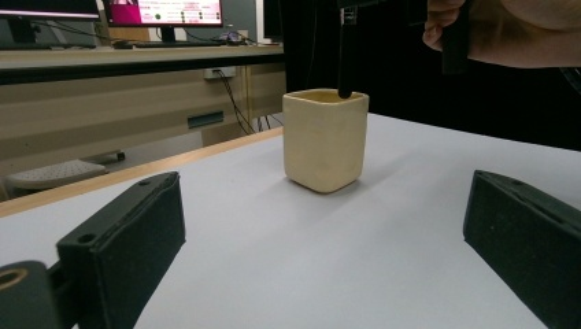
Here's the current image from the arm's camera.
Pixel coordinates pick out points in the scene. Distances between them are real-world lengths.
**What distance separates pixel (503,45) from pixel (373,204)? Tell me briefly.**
Taking depth into account, pixel (503,45) and pixel (373,204) are 0.199m apart.

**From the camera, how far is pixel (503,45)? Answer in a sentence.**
Seen from the camera, pixel (503,45) lies at a depth of 0.279m.

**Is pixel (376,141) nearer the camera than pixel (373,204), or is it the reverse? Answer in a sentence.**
The nearer to the camera, of pixel (376,141) and pixel (373,204), is pixel (373,204).

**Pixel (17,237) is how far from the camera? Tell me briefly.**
The depth of pixel (17,237) is 0.280m.

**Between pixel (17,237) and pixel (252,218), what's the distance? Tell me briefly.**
Straight-line distance, pixel (17,237) to pixel (252,218): 0.222m.

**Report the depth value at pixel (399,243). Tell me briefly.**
Pixel (399,243) is at a depth of 0.270m.

